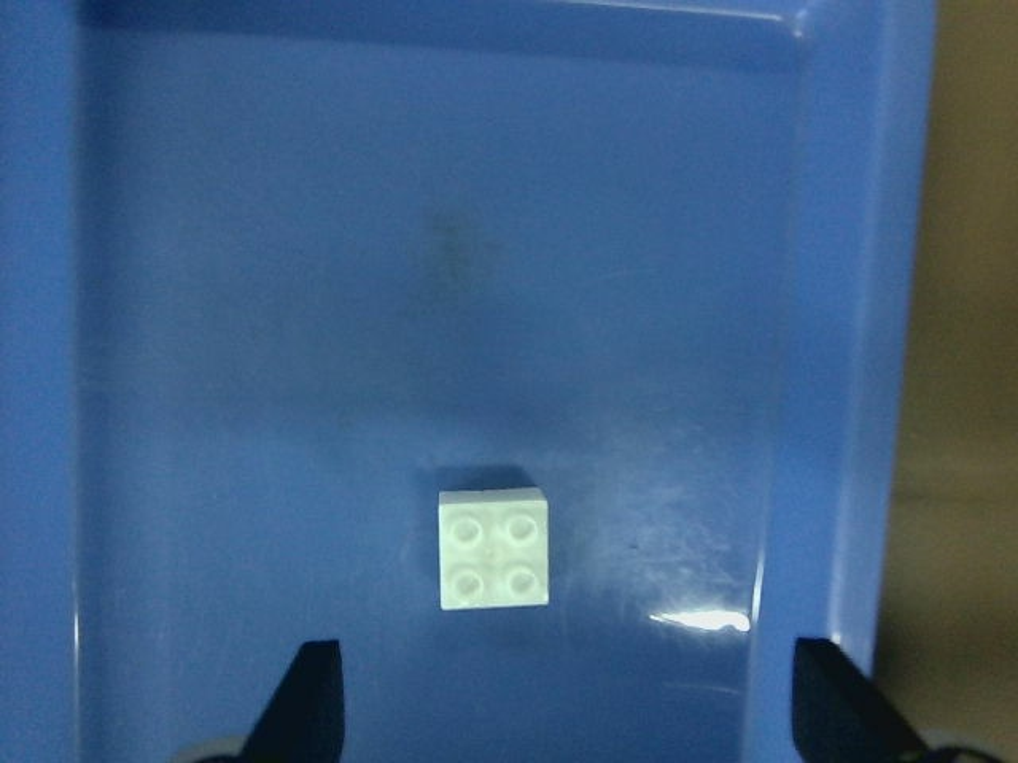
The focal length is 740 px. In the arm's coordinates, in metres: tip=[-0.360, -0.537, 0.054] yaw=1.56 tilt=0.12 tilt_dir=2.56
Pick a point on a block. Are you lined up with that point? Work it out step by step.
Block: at (493, 531)
Going straight down, the gripper lands at: (544, 574)
Gap right in the image ~ -0.015 m
Gap up in the image ~ 0.014 m
Image right, in the arm's axes = (cos(yaw), sin(yaw)) = (cos(1.56), sin(1.56)) = (0.011, 1.000)
Image up, in the arm's axes = (-sin(yaw), cos(yaw)) = (-1.000, 0.011)
Move = gap right * image right + gap up * image up = -0.015 * (0.011, 1.000) + 0.014 * (-1.000, 0.011) = (-0.014, -0.015) m
Target = tip + move = (-0.360, -0.537) + (-0.014, -0.015) = (-0.374, -0.552) m
Distance to move = sqrt((-0.014)**2 + (-0.015)**2) = 0.021 m
Lined up (within 0.02 m)? 0.021 >= 0.02, so no
